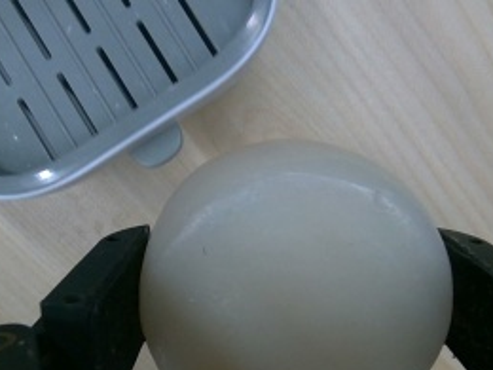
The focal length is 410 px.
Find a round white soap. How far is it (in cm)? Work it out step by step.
Position in the image: (298, 289)
Edges: (141, 291), (450, 291)
Span in the image = 450 − 141 = 309 px
True span ≈ 6.1 cm
Distance = focal length × true span / span in the image = 410 × 6.1 / 309 = 8.1 cm
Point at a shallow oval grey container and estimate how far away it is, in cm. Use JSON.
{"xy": [44, 84], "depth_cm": 14.9}
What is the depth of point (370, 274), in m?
0.076
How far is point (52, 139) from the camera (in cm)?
15.2
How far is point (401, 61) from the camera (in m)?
0.188
